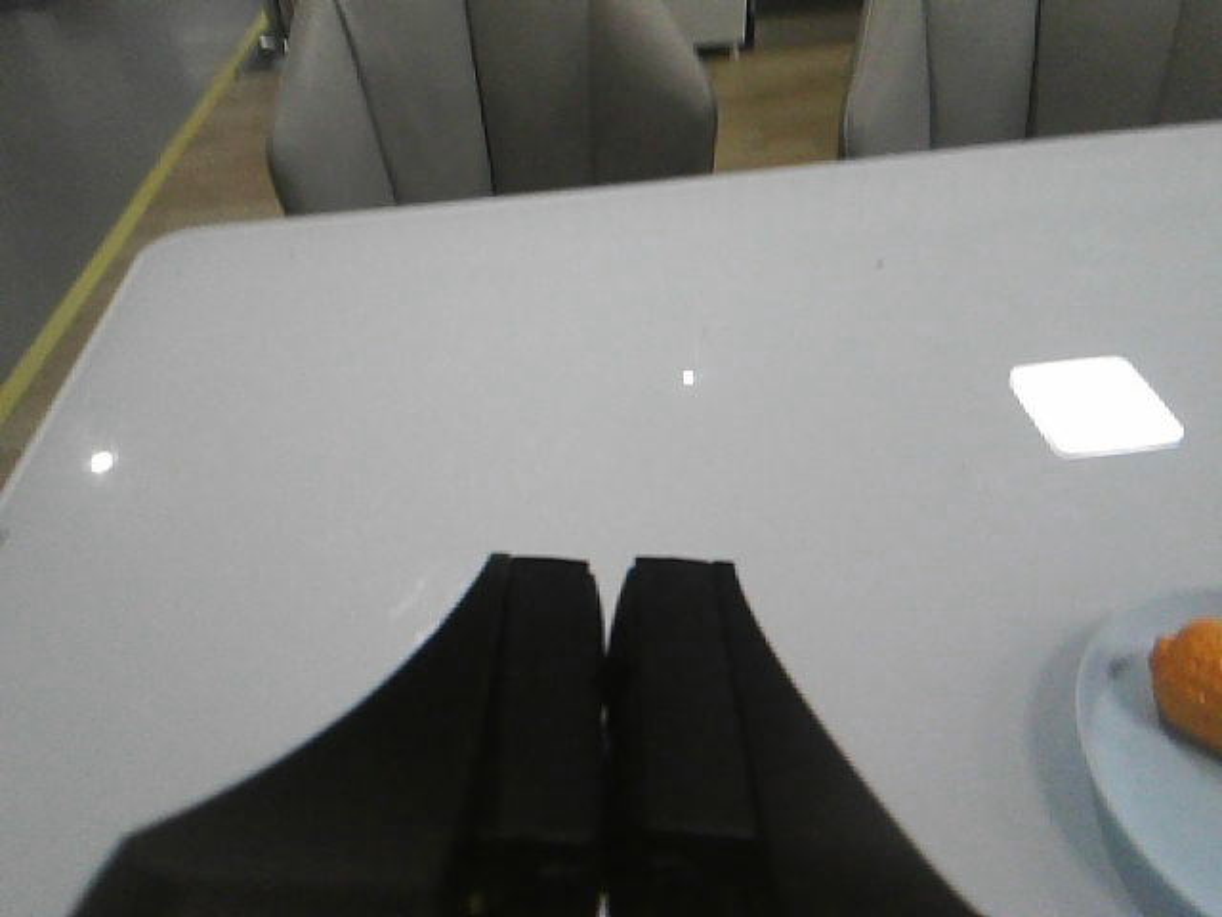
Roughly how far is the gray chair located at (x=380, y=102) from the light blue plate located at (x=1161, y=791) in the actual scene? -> Estimated: 942 mm.
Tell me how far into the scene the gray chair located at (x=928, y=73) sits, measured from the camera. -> The gray chair located at (x=928, y=73) sits about 993 mm away.
